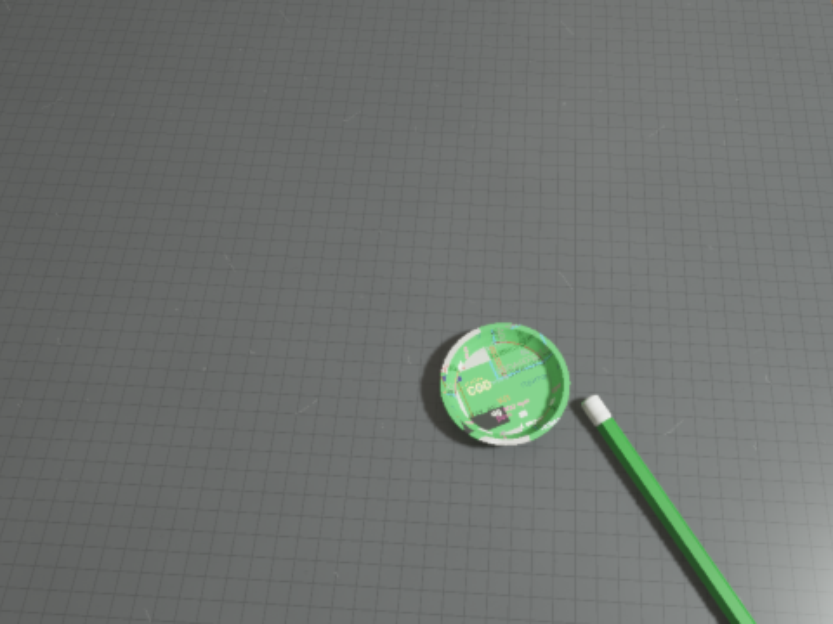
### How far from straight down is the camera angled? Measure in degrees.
26°

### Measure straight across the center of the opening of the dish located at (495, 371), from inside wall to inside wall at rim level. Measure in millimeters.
57 millimeters

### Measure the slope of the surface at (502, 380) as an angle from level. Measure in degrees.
0°

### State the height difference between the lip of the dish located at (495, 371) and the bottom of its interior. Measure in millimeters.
8 millimeters

